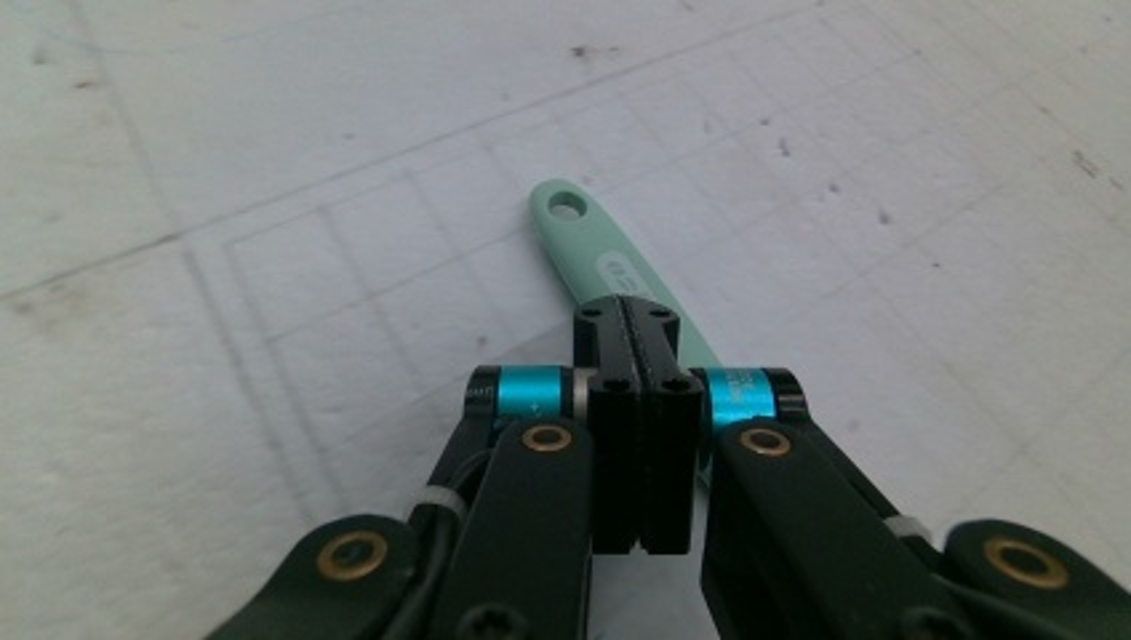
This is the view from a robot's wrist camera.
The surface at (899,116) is 0.0 cm above the table.
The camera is 10.4 cm above the table.
